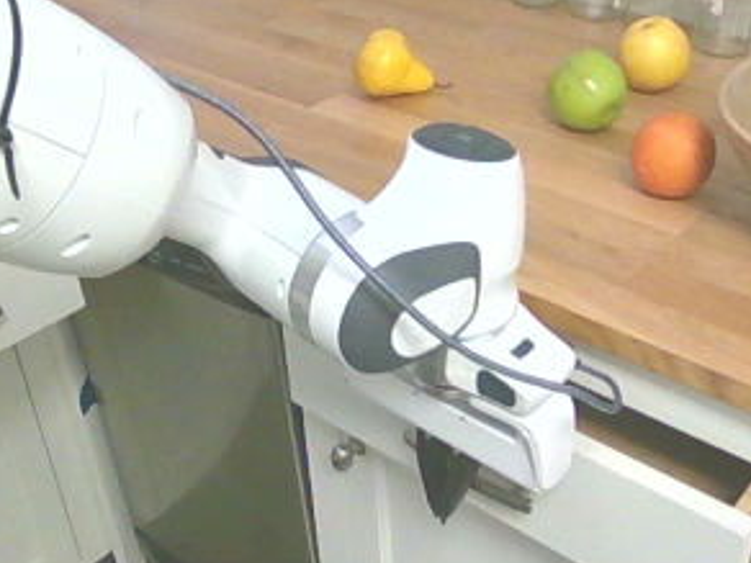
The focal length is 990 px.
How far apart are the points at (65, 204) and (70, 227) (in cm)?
1.2
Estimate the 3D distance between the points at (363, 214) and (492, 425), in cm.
20.6
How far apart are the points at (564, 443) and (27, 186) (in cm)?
43.7
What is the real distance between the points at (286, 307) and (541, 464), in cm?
21.6
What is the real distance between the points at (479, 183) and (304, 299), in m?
0.128
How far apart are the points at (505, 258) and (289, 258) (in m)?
0.142
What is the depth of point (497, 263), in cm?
64.4
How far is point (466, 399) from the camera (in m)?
0.725
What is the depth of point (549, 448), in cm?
68.0
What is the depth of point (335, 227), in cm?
59.3
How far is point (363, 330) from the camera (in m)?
0.572
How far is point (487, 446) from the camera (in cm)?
72.7
